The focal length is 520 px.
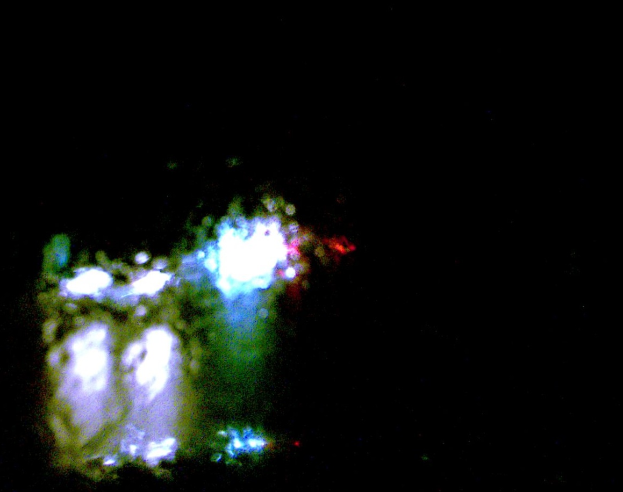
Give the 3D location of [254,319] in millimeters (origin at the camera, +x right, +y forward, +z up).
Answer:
(-1089, 9957, -1392)

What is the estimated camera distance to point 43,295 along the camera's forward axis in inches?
889

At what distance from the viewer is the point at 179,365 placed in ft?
21.1

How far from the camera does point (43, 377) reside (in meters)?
5.70

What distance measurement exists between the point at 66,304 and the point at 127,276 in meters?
2.07

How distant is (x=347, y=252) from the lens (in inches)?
2009

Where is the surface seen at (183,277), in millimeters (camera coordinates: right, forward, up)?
(-3004, 12104, -742)

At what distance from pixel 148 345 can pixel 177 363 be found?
5434mm

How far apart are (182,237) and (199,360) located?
18.1 feet

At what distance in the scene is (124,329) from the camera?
37.6 ft

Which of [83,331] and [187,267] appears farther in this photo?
[187,267]

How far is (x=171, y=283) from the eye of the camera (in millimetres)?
11934

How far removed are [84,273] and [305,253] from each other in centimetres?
1480

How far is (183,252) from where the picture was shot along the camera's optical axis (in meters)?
12.0

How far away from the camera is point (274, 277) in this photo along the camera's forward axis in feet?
81.9

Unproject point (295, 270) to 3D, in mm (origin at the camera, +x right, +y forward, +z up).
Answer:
(-774, 25114, -1174)

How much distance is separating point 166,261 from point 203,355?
213 inches

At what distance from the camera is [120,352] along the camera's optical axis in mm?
11387

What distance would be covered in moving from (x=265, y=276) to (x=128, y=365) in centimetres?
1382
